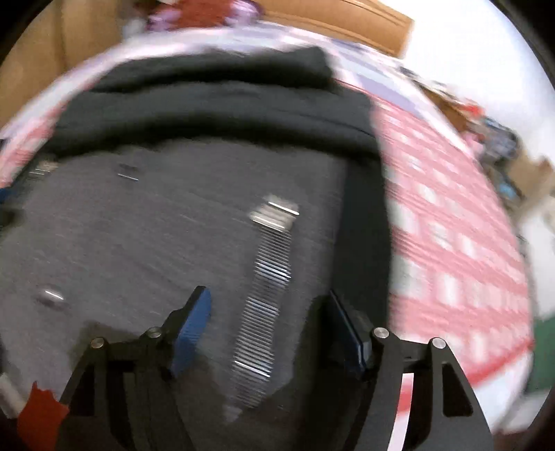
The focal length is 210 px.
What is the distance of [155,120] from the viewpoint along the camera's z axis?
145 mm

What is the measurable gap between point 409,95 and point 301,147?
95.7cm

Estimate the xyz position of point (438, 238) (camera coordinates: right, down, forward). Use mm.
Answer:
(197, 5, 199)

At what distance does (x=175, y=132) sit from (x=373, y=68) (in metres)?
1.224

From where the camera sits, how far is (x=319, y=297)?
118 millimetres

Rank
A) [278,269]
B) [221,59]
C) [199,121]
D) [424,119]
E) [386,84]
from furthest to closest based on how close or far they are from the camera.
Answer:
[386,84] > [424,119] > [221,59] > [199,121] > [278,269]

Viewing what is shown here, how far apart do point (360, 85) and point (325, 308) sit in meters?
0.696

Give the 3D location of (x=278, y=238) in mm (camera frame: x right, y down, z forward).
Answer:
(3, 2, 133)

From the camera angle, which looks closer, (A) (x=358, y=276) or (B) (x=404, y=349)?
(B) (x=404, y=349)

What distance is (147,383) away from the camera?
0.045 metres

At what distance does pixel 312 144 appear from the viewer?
0.173m

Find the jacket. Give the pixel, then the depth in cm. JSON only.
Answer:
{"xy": [231, 110], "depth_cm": 15.6}

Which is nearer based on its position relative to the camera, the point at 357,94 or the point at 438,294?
the point at 438,294

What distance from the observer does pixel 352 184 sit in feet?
0.551

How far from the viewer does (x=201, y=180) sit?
0.144 m

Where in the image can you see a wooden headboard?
[347,24]

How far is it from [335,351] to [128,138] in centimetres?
23.3

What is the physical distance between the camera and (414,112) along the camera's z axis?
53.3 centimetres

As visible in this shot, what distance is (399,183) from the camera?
0.235 metres
